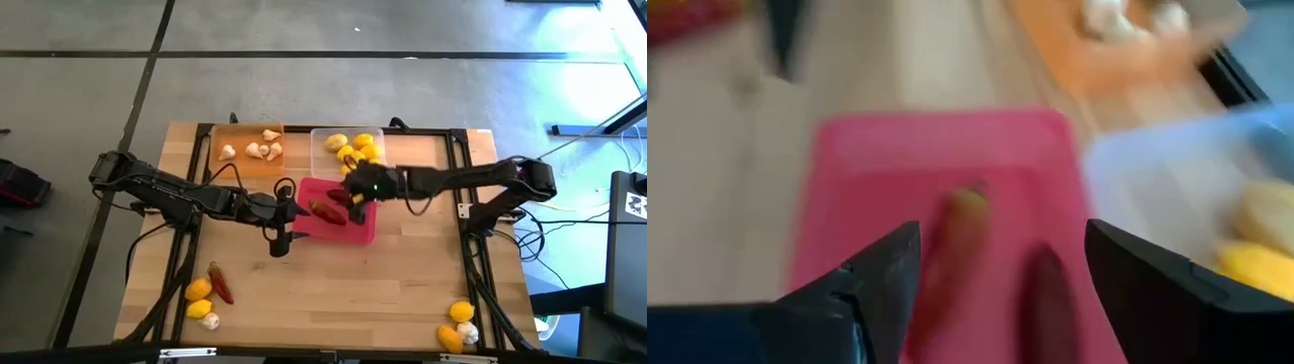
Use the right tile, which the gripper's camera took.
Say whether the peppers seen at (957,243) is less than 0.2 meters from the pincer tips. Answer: yes
